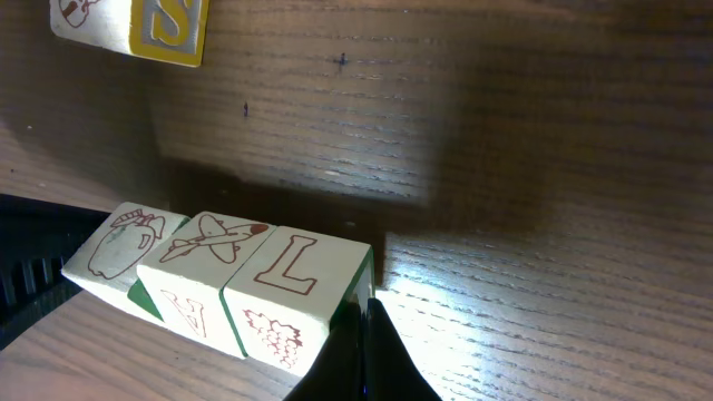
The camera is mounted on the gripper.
Check whether the distance from the camera to the spot at pixel column 543, row 207 exceeds 60 mm.
A: No
B: Yes
B
Is the spot at pixel column 461, row 162 nearer than 200 mm to the camera or not?
A: Yes
B: No
A
How far does the camera sit from the spot at pixel column 185, row 323?
A: 11 mm
B: 51 mm
C: 24 mm
D: 107 mm
D
What distance separates the spot at pixel column 543, row 207 from the spot at pixel column 558, row 184?
8 mm
From this vantage point, how far off is the spot at pixel column 615, row 247?
A: 99 mm
B: 172 mm
A
In the actual world, the spot at pixel column 185, row 323 is how far from the spot at pixel column 615, row 247?
A: 272 mm
B: 125 mm
C: 26 mm
D: 57 mm
B
